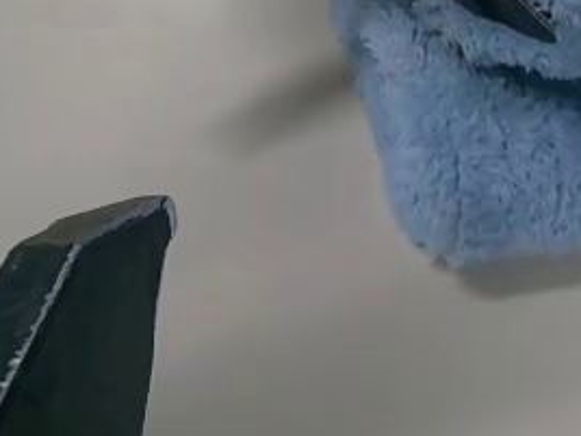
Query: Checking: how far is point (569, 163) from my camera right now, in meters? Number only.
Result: 0.190
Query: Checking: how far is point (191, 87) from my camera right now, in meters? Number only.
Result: 0.220
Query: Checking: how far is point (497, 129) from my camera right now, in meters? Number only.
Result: 0.192
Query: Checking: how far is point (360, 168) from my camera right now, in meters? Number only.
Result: 0.211
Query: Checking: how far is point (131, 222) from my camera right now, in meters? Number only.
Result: 0.090
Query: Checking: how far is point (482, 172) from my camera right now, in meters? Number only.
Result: 0.190
